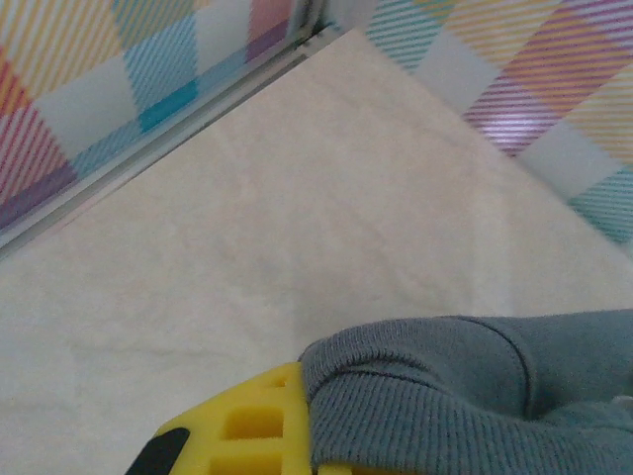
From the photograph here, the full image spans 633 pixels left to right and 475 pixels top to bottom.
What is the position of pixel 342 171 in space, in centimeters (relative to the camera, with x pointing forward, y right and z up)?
(43.9, 3.6, 7.6)

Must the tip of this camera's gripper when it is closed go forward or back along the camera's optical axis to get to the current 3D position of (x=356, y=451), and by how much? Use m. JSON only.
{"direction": "back", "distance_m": 0.036}

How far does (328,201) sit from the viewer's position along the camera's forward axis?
1.379 feet

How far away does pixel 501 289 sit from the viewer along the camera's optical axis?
0.428 m

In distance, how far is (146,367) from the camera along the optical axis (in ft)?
1.049

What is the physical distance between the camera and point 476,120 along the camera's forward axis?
1.671 ft

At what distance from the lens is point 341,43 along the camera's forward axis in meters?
0.519

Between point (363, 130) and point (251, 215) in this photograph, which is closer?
point (251, 215)

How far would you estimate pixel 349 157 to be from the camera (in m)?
0.449

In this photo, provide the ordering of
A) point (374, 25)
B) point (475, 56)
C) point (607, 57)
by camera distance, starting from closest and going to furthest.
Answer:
1. point (607, 57)
2. point (475, 56)
3. point (374, 25)

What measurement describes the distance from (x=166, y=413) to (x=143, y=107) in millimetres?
311

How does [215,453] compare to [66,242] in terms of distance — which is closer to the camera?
[215,453]

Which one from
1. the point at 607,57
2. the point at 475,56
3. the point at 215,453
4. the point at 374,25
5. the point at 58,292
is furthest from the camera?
the point at 374,25

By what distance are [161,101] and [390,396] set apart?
0.449 m

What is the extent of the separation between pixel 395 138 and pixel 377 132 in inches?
0.92

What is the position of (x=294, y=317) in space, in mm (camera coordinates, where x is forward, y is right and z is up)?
(364, -15, -73)

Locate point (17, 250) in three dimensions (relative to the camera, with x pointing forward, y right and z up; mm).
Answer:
(332, -254, -10)

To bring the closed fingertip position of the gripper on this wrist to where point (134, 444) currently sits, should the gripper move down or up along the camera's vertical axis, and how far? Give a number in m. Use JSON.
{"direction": "down", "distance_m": 0.124}

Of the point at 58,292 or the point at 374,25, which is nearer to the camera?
the point at 58,292

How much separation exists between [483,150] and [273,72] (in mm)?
287

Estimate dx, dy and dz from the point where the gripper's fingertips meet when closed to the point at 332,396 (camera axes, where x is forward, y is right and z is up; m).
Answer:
(-0.020, 0.003, 0.006)

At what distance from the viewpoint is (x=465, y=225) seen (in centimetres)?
45.0

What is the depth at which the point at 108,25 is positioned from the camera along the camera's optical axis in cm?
31.5

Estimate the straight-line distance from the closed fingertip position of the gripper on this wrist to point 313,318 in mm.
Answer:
277

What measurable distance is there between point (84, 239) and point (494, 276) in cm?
41.9

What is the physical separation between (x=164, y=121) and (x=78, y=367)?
0.904 feet

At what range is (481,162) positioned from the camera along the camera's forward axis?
19.41 inches
